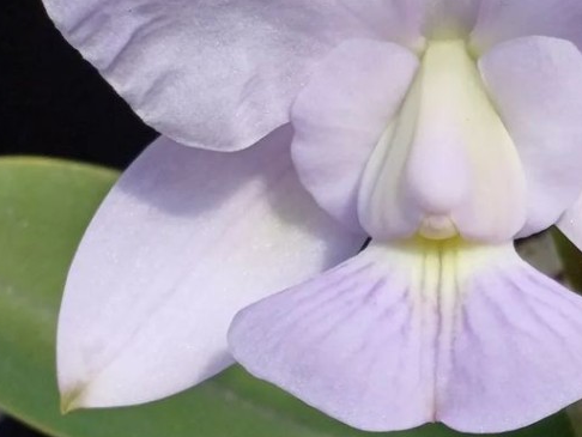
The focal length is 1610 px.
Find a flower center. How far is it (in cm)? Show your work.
Position in the image: (444, 159)
Opposite edges: (437, 238), (454, 40)
Span in pixels = √((454 − 437)² + (238 − 40)²) = 199 px
Real span ≈ 2.2 cm
Depth = focal length × real span / span in pixels = 1610 × 2.2 / 199 = 17.8 cm
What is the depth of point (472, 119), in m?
0.179
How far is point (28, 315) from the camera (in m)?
0.209
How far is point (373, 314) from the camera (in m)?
0.165
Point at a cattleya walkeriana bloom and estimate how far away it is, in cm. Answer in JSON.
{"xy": [460, 32], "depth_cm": 18.6}
